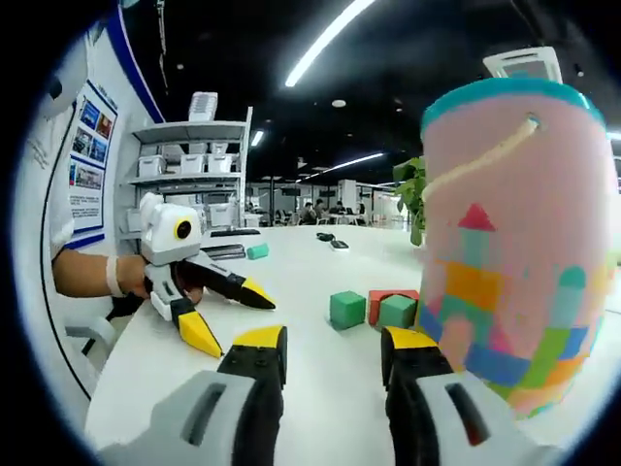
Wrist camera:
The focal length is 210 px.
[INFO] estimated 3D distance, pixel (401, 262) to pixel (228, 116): 401 centimeters.
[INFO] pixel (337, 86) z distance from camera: 242 centimeters.
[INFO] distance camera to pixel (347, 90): 251 centimeters.
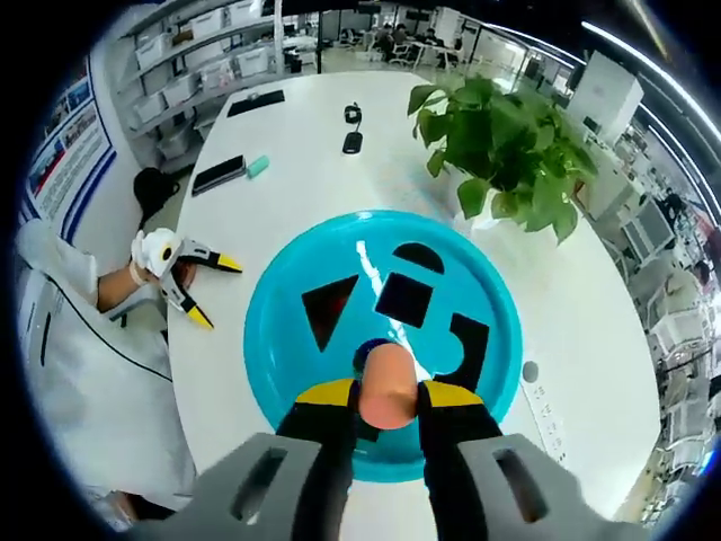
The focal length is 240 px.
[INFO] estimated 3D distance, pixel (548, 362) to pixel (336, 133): 78 centimeters.
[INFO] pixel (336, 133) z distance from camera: 61 centimeters.
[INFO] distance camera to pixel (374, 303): 16 centimeters.
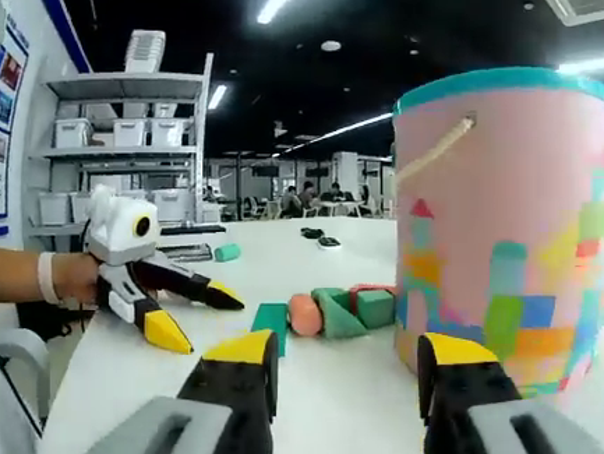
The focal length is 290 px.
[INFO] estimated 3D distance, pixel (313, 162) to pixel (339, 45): 295 centimeters.
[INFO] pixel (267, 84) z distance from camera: 408 centimeters.
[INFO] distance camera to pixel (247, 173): 594 centimeters.
